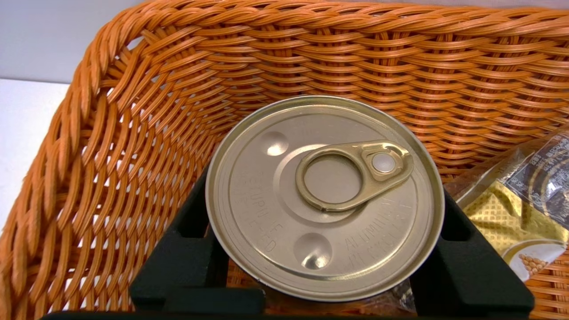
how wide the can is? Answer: 0.066 m
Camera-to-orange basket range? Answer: 0.138 m
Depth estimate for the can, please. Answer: 0.078 m
